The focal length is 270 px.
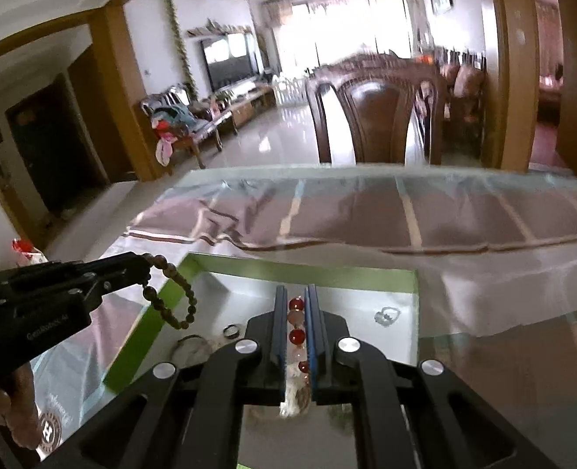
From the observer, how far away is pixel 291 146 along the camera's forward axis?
2885mm

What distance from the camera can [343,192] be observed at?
497 millimetres

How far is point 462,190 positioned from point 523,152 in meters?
1.81

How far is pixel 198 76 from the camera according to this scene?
3.33 meters

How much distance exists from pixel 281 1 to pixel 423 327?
6.14 m

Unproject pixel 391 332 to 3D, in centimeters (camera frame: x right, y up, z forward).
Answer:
(11.0, -10.6, 26.3)

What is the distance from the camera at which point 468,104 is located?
1720 millimetres

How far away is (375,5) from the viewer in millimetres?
3600

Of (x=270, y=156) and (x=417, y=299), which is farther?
(x=270, y=156)

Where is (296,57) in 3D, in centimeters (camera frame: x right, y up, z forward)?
(14.8, 369.9, 478.9)

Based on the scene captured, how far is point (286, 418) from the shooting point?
0.702 feet

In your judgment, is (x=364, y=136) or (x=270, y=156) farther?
(x=270, y=156)

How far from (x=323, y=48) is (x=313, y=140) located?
3.23 metres

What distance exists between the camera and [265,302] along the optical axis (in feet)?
1.07

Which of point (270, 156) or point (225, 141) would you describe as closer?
point (270, 156)

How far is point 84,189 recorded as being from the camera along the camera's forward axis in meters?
3.66

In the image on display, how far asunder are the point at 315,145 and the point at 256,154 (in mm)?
650

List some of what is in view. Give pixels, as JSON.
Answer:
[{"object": "small clear ring", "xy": [387, 316]}, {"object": "thin bangle", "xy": [189, 341]}, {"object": "glass-topped worktop", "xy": [520, 357]}, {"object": "small dark ring", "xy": [231, 329]}, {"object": "brown bead bracelet", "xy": [174, 304]}]
